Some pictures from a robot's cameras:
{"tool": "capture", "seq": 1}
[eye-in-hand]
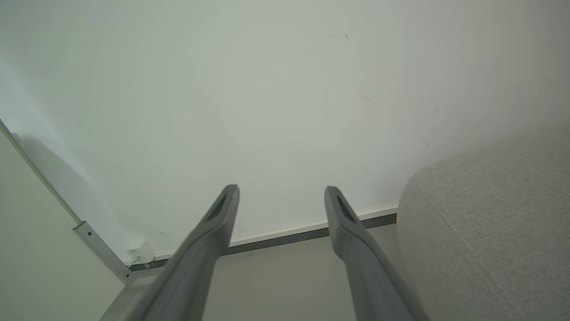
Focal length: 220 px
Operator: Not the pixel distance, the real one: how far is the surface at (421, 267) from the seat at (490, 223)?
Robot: about 5.5 inches
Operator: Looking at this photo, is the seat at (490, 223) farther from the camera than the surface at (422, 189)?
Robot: nope
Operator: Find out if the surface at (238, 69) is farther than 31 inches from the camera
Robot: nope
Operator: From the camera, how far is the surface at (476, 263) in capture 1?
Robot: about 9.1 inches
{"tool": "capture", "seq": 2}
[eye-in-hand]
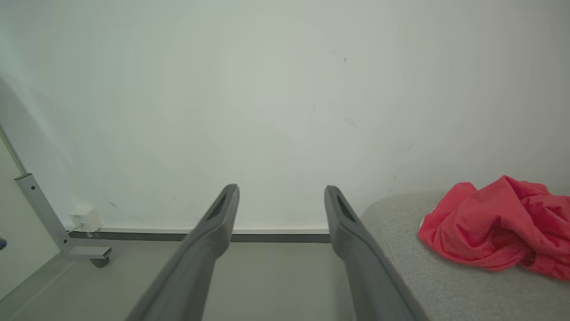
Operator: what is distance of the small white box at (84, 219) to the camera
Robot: about 29.7 inches
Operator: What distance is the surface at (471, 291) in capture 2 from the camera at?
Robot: about 8.8 inches
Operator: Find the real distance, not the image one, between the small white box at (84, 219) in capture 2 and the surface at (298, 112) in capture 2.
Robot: about 33.3 inches
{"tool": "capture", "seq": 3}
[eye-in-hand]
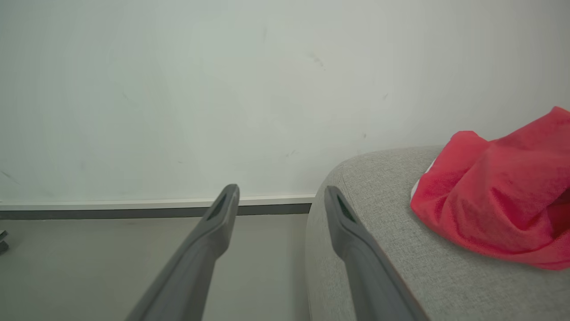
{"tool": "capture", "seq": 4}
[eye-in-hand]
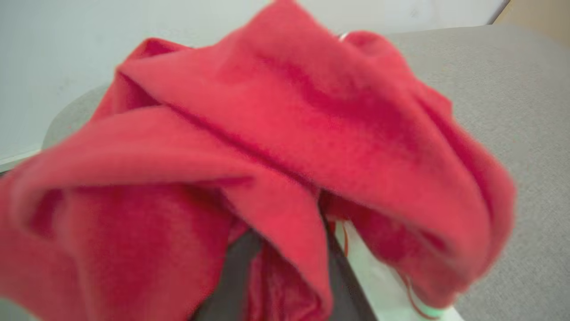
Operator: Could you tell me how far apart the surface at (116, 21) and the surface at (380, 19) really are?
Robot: about 24.5 inches
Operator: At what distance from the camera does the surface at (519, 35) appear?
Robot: about 14.6 inches
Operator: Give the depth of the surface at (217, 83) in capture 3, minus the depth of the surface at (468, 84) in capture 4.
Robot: 6.6 inches
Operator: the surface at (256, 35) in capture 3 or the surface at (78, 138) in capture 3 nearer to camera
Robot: the surface at (256, 35) in capture 3
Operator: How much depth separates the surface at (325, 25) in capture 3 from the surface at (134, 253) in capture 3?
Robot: about 5.0 inches
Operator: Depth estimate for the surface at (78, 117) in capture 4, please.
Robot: about 7.9 inches
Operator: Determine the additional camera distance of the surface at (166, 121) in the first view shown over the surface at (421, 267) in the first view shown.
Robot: about 11.1 inches
